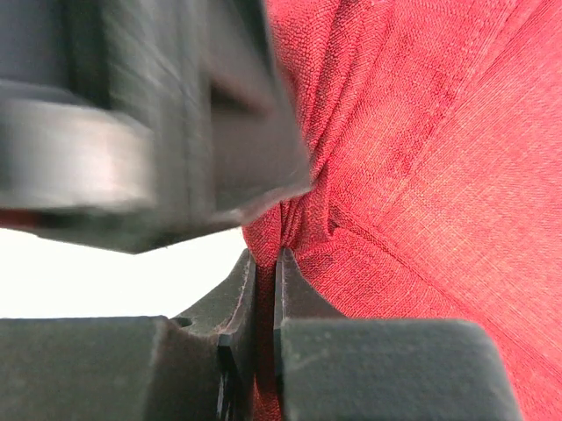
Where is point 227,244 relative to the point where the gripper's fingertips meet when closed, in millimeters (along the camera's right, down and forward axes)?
(-20, -5, 11)

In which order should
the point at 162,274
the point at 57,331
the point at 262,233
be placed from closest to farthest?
the point at 57,331 < the point at 262,233 < the point at 162,274

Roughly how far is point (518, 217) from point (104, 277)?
0.189m

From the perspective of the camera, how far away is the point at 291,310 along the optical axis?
83 mm

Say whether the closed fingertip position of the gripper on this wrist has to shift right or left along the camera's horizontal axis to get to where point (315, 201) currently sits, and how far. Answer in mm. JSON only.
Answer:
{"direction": "right", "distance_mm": 19}

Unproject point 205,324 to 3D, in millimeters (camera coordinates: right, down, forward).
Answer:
(-16, 24, 73)

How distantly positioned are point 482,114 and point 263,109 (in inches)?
4.19

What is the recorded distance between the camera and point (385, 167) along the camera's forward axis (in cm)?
14.4

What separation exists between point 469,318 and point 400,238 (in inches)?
1.75

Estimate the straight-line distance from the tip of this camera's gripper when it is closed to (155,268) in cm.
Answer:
5.7

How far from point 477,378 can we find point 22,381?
0.040 metres

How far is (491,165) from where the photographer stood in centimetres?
14.5

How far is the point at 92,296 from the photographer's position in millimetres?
166

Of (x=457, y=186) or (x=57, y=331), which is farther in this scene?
(x=457, y=186)

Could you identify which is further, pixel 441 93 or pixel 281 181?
pixel 441 93

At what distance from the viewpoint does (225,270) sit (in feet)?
0.523

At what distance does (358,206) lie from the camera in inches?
5.74

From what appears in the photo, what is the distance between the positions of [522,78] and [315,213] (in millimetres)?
106

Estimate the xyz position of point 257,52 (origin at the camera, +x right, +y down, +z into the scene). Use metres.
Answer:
(-0.006, -0.040, 0.086)

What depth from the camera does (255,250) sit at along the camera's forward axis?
13.0cm

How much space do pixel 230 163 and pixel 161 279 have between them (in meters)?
0.108

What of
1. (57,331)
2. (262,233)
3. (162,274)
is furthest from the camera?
(162,274)

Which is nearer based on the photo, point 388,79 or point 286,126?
point 286,126

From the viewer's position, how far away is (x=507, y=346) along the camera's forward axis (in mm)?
142

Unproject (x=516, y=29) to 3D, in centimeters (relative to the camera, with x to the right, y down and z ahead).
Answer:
(9.7, -7.6, 14.1)

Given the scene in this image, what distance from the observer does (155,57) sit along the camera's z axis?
4.6 centimetres

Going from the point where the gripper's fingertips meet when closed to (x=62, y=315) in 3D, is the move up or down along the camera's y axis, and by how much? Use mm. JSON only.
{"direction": "down", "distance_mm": 31}
